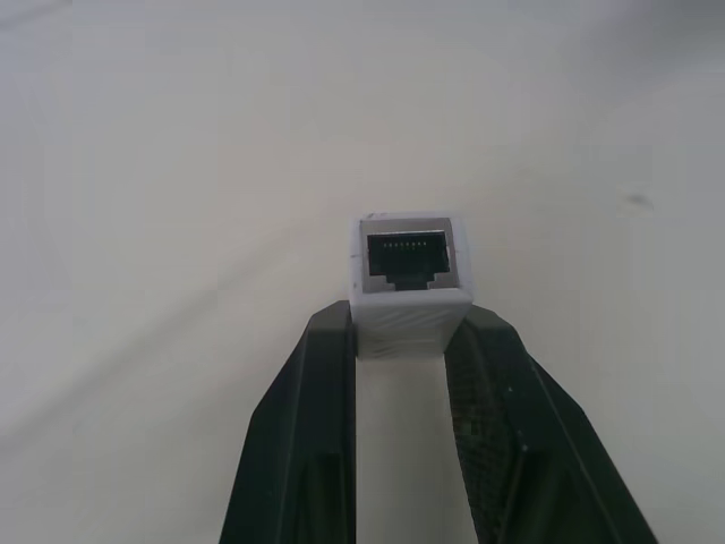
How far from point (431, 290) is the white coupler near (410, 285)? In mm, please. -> 4
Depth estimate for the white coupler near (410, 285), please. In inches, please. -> 3.2
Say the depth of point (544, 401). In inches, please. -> 2.5
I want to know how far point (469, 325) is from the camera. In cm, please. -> 8.3
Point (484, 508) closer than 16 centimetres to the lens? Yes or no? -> yes
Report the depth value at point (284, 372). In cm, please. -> 7.1
